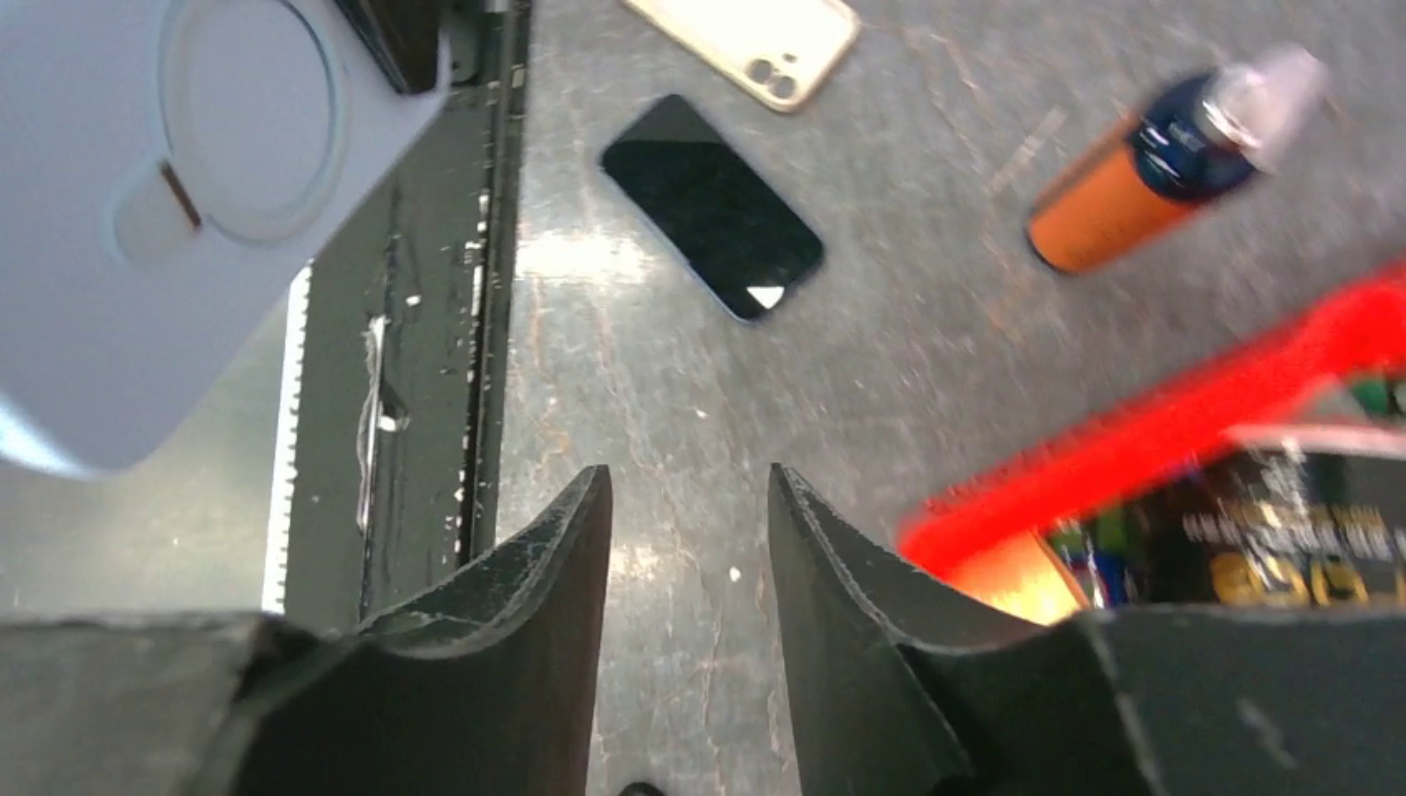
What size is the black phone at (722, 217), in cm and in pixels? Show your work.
True size: about 14.4 cm
Edges: (637, 122), (788, 291)
Apparent size = sqrt((788 - 637)^2 + (291 - 122)^2) = 227 px
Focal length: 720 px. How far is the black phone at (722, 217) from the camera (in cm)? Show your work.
Distance = focal length * true size / apparent size = 720 * 14.4 / 227 = 45.7 cm
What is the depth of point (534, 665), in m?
0.075
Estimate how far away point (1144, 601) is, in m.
0.283
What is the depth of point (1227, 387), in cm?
18.5
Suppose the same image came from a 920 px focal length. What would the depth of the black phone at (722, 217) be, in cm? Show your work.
Distance = focal length * true size / apparent size = 920 * 14.4 / 227 = 58.4 cm
